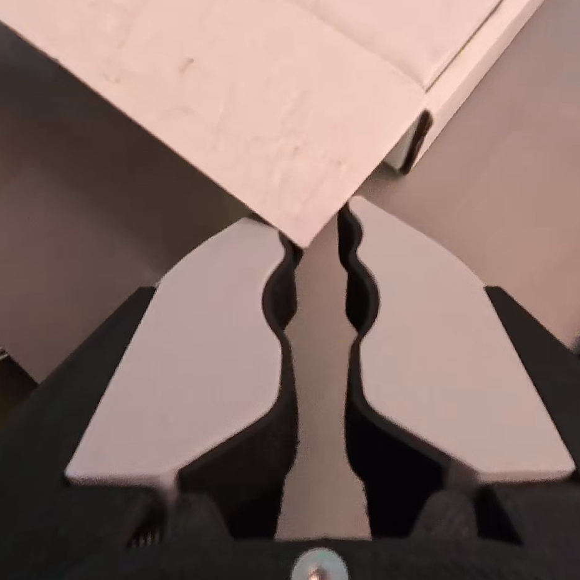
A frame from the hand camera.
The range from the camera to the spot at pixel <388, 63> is 0.119 m.
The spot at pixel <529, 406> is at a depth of 0.073 m.
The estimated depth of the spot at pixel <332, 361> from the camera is 0.178 m.
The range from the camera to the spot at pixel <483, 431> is 0.070 m.
